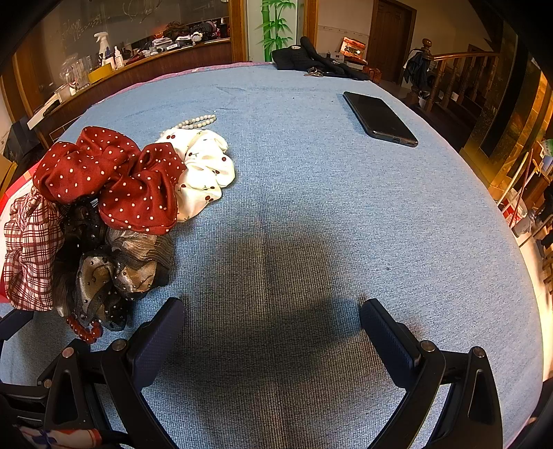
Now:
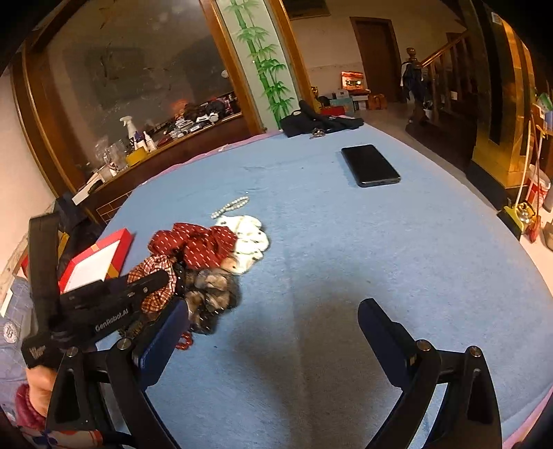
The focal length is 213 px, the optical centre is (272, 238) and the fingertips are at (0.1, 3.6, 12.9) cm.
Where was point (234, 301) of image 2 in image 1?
[164, 277]
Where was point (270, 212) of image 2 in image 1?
[244, 138]
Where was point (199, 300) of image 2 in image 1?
[104, 274]
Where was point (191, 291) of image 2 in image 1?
[92, 257]
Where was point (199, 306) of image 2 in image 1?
[103, 286]
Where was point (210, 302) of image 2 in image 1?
[122, 280]
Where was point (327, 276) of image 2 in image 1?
[326, 249]
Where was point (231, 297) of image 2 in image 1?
[159, 272]
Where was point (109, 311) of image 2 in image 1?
out of view
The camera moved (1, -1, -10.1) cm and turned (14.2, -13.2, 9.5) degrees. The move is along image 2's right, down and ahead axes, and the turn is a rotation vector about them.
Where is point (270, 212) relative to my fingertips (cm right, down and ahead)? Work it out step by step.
Same point in image 1: (244, 138)
Lens distortion: too large to triangulate
Estimated depth ≈ 33.8 cm
Right of the camera = (x - centre x) · depth / focal length = (270 - 272) · 33.8 / 213 = -0.3 cm
Down from the camera = (y - centre y) · depth / focal length = (212 - 238) · 33.8 / 213 = -4.1 cm
From the fingertips = (right, down, depth) - fingertips = (-0.3, -4.1, 33.8) - (0.1, 3.6, 12.9) = (-0.4, -7.7, 20.9) cm
Would closing now pinch that exact spot? no
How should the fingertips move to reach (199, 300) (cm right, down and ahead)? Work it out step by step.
Same point in image 1: (104, 274)
Lens distortion: significant, but it mostly cancels in the depth
Corrected for the turn = (104, 274) rotated by (-14.2, 13.2, -9.5) degrees = (174, 345)
Shift in y = 345 - 300 = 45 px
Pixels from centre = 345 - 238 = 107 px
Depth = (focal length · move down - pixels from centre · move ahead) / shift = (213 · (-1) - 107 · (-10.1)) / 45 = (-213 - (-1080.7)) / 45 = 867.7 / 45 = 19.3 cm
Right of the camera ≈ -7.2 cm
Down from the camera ≈ 6.0 cm
From the fingertips = (right, down, depth) - fingertips = (-7.2, 6.0, 19.3) - (0.1, 3.6, 12.9) = (-7.3, 2.4, 6.4) cm
Would closing now pinch that exact spot? no
